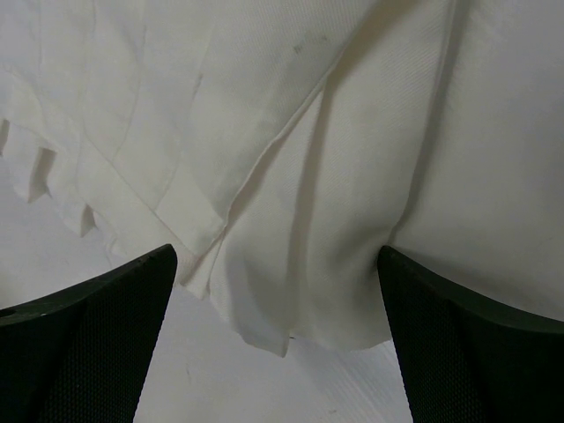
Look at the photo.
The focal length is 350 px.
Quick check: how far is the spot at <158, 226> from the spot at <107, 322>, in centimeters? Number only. 10.8
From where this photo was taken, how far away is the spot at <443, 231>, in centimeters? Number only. 13.3
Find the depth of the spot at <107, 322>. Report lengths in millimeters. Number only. 93
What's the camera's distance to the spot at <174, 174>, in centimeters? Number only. 18.1
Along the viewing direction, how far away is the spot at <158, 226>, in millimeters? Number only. 196
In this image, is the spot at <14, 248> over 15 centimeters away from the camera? Yes.
